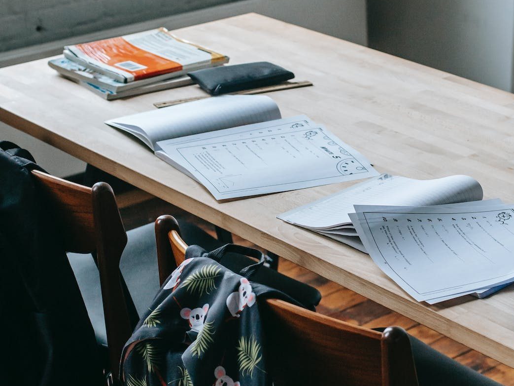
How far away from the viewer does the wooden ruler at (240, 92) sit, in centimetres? 194.4 cm
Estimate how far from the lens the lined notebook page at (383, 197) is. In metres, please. 1.531 m
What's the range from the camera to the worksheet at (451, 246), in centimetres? 142.9 cm
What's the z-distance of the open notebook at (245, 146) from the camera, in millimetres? 1702 mm
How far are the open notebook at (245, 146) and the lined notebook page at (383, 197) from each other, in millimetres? 258 mm
